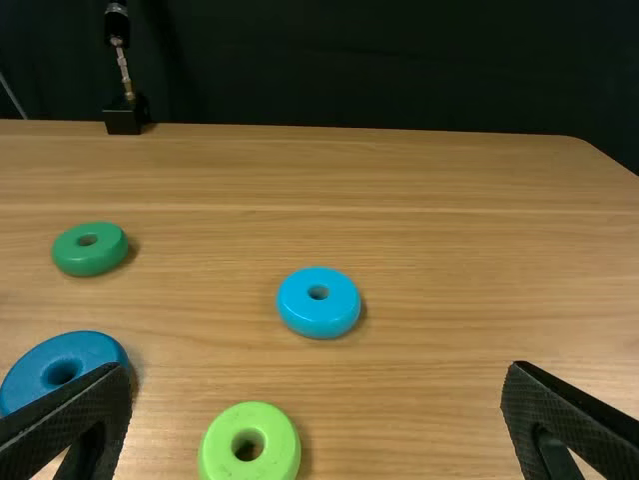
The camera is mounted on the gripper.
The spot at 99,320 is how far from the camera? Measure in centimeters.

about 28.4 centimeters

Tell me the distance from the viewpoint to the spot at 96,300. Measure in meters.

about 0.299 meters

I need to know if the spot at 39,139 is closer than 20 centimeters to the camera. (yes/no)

no

